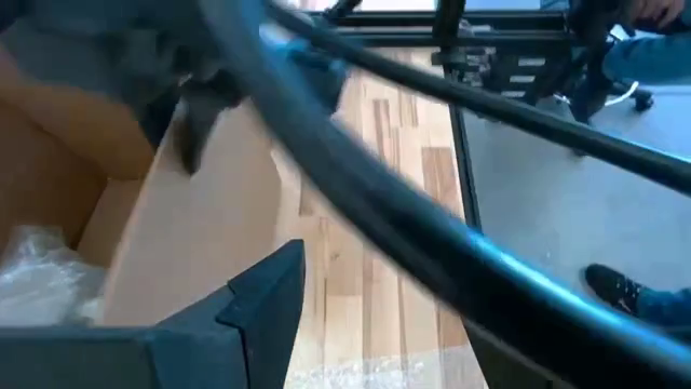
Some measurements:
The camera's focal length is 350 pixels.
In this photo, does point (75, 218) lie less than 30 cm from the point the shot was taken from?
No
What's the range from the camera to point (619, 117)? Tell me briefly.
Maybe 147.4 cm.
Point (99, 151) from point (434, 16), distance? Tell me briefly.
Around 54.5 cm.
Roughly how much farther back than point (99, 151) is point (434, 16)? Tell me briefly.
19.0 cm more distance.
